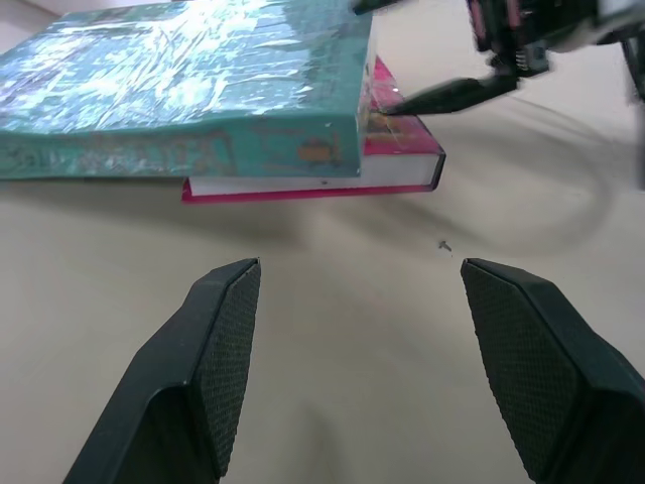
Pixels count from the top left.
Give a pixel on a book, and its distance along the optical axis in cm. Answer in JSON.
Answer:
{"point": [192, 82], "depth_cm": 20.0}
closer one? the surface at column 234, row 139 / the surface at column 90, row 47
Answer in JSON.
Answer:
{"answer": "surface at column 234, row 139"}
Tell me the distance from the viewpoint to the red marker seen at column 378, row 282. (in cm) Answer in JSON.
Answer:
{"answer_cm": null}
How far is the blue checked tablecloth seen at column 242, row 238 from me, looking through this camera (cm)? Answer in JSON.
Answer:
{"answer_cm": null}
